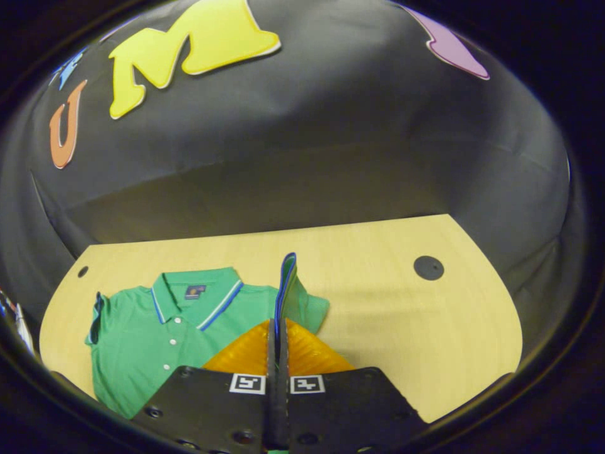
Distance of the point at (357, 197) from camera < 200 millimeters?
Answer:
No
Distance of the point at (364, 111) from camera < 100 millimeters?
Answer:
No
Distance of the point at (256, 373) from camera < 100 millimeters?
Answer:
Yes
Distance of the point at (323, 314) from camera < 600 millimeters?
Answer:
Yes
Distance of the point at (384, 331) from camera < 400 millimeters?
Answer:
Yes
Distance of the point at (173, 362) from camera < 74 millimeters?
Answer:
No
